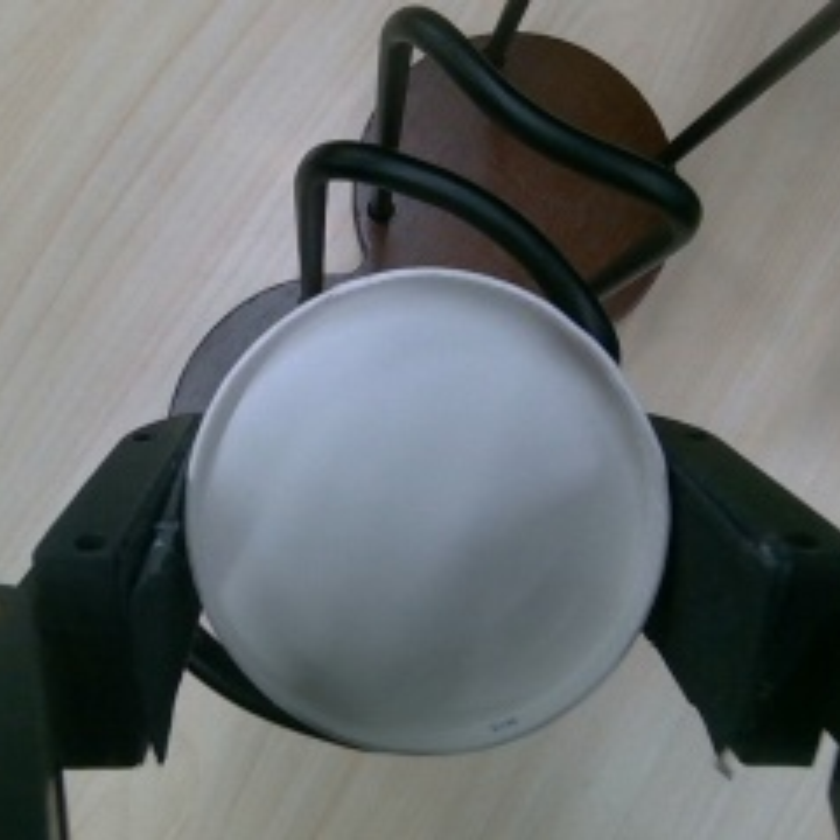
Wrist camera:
the top white cup at pixel (x=428, y=502) real width - 52 mm
which farther the top white cup at pixel (x=428, y=502) or the holder at pixel (x=526, y=120) - the holder
